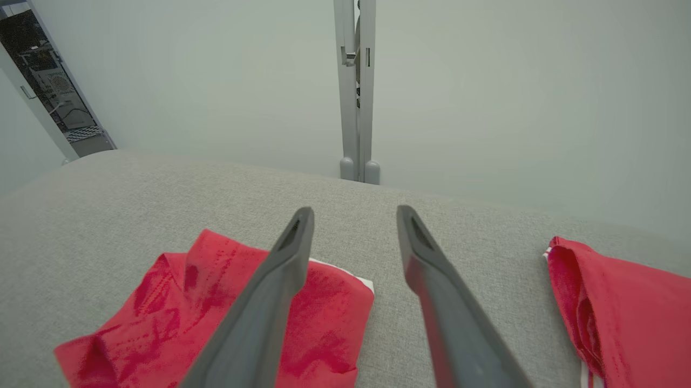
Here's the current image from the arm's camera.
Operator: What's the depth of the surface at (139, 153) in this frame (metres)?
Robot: The surface at (139, 153) sits about 0.534 m away.
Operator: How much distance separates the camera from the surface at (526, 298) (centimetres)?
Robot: Depth: 24.3 cm.
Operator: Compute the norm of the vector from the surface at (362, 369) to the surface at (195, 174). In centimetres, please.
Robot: Just about 38.5 cm.
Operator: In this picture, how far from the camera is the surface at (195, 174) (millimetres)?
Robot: Maybe 434 mm.
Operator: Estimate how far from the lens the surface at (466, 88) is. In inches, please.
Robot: Close to 20.5 in.
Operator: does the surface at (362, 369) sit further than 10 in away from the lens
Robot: Nope.
